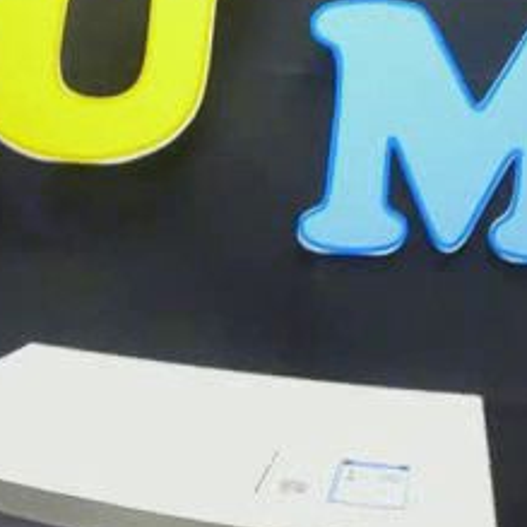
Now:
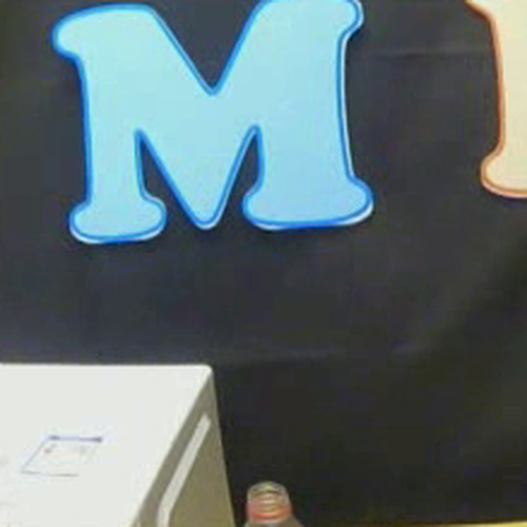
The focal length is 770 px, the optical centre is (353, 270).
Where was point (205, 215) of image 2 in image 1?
[448, 237]
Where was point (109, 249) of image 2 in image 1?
[336, 260]
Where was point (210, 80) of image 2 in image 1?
[475, 95]
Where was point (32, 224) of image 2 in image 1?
[252, 223]
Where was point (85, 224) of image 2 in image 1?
[315, 231]
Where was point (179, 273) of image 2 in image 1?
[409, 295]
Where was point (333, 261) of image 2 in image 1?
out of view
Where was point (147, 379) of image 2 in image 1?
[417, 408]
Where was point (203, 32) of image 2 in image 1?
[472, 43]
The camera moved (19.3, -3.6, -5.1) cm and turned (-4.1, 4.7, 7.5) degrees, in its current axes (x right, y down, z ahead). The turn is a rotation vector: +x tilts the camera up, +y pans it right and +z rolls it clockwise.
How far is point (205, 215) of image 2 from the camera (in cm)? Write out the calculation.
In image 1: (448, 237)
Lens distortion: too large to triangulate
Depth by eye ≈ 84.0 cm
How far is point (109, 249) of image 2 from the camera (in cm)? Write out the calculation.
In image 1: (336, 260)
Lens distortion: too large to triangulate
Depth by eye ≈ 84.2 cm
